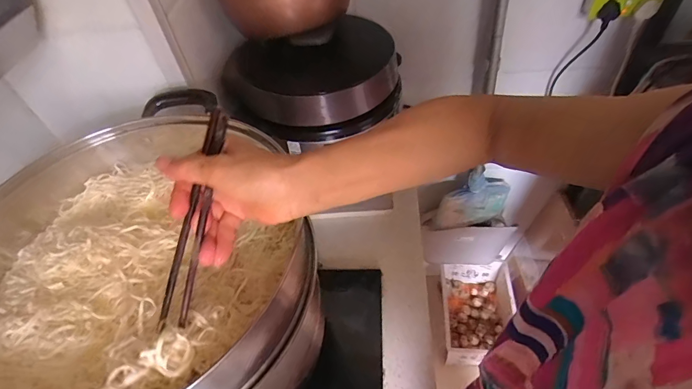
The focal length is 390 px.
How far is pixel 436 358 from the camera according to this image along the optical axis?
1.325 metres

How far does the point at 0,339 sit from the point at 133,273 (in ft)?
0.379

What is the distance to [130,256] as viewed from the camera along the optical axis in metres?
0.406

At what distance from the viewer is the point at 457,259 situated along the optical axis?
1.254 meters

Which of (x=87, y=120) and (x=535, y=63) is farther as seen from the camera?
(x=535, y=63)

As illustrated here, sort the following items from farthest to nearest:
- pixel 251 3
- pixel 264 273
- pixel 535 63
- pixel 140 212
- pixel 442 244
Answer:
pixel 442 244 > pixel 535 63 > pixel 251 3 > pixel 140 212 > pixel 264 273

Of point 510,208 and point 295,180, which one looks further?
point 510,208

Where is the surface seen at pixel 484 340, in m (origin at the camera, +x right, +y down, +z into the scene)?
(0.466, 0.492, 1.311)

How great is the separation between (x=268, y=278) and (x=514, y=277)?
121.7cm

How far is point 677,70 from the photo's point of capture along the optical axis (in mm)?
724

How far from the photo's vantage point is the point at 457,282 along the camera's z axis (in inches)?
57.55

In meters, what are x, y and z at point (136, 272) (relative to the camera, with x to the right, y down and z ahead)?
(-0.212, 0.079, 0.395)

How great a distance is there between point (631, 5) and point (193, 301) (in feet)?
2.969

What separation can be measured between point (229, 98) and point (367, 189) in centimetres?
40.5

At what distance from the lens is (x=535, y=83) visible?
35.91 inches

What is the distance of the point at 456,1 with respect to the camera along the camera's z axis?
2.808ft

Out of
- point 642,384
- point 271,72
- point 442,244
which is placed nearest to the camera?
point 642,384

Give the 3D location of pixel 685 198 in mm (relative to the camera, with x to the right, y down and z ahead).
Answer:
(179, 2, 205)

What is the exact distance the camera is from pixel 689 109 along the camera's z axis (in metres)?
0.219

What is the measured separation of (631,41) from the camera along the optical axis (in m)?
0.783

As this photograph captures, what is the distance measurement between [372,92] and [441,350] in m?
1.050

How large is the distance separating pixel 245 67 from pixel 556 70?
681 mm

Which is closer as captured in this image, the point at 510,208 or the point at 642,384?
the point at 642,384
